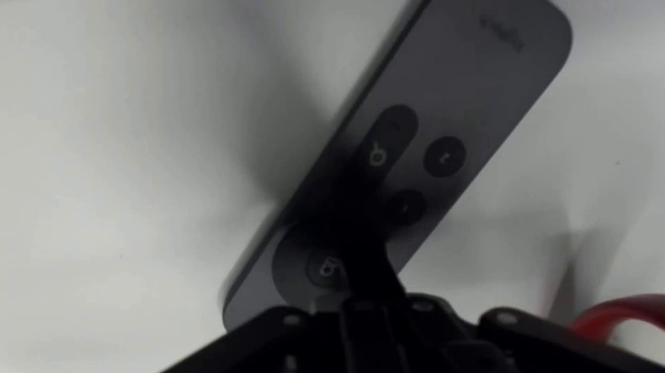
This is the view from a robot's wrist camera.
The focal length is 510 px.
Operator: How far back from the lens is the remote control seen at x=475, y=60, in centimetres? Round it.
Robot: 15 centimetres
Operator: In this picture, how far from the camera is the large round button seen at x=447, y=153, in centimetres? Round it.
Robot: 16 centimetres
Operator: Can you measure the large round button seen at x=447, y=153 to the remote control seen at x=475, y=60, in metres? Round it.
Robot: 0.03 metres
